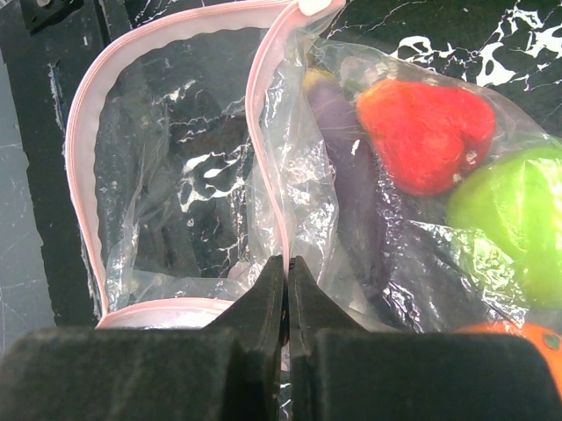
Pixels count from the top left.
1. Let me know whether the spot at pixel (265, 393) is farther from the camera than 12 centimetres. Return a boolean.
false
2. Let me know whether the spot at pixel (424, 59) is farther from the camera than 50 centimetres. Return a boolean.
false
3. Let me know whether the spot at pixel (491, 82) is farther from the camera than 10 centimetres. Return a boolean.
true
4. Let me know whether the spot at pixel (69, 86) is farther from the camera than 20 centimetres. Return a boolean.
true
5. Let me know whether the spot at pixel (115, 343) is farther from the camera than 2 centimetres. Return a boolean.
true
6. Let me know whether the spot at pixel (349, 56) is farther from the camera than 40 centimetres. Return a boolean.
false
